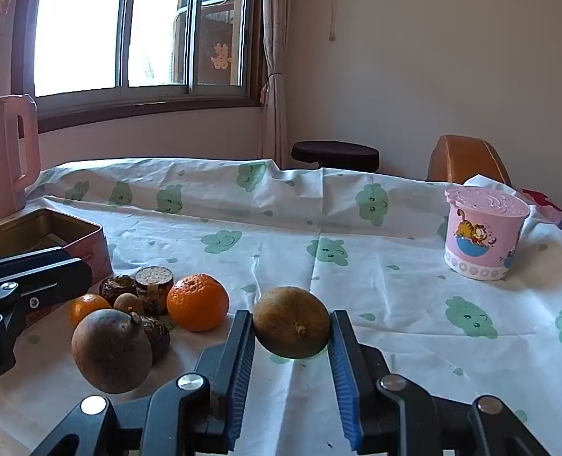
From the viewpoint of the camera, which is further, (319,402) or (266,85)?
(266,85)

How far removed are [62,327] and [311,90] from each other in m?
2.562

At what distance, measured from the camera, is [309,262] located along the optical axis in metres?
0.333

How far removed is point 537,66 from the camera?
62.29 inches

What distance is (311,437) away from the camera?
0.495 feet

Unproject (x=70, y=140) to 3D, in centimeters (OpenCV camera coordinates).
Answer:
(-90.6, -38.3, 116.0)

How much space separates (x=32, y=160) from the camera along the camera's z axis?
17.04 inches

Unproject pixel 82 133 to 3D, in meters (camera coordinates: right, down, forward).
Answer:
(-0.873, -0.421, 1.205)

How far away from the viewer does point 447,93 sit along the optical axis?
78.67 inches

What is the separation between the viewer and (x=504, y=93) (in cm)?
179.1

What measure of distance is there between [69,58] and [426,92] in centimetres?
224.0

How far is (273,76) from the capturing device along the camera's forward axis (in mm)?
2236

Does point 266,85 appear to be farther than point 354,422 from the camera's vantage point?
Yes

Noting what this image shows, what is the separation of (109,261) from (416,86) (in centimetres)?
239.0

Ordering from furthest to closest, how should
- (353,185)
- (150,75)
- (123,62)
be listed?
(150,75) → (123,62) → (353,185)

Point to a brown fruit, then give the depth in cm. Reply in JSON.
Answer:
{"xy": [111, 353], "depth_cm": 13.7}

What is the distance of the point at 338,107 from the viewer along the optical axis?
2400 millimetres

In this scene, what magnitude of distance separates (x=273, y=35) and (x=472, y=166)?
1696mm
